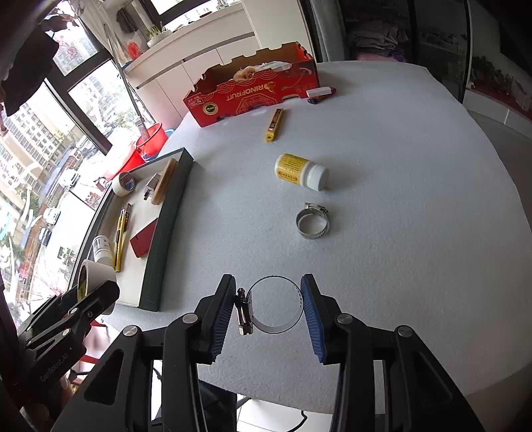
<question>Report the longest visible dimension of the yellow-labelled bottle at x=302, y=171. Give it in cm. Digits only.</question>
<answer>6.7</answer>
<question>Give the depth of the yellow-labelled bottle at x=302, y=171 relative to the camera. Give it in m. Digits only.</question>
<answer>0.230</answer>
